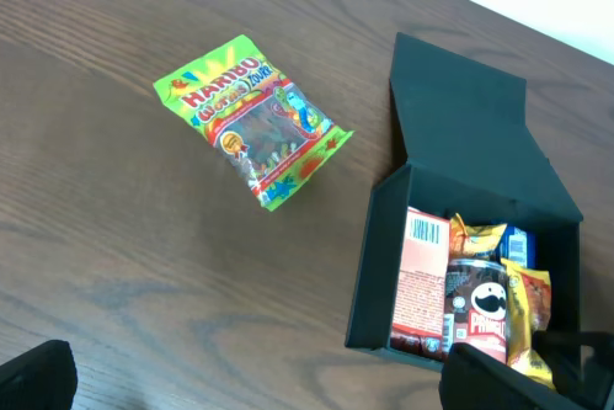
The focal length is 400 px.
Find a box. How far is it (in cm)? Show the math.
Position in the image: (478, 172)
Endpoints: (371, 194), (577, 228)
Size in pixels = sqrt((577 - 371)^2 + (228 - 194)^2) = 209 px
Actual size: about 21.0 cm
Depth = focal length * actual size / size in pixels = 400 * 21.0 / 209 = 40.2 cm
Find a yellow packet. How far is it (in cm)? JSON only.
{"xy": [529, 282], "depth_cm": 38.5}
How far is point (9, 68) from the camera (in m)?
0.42
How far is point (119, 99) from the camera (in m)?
0.43
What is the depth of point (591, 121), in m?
0.56
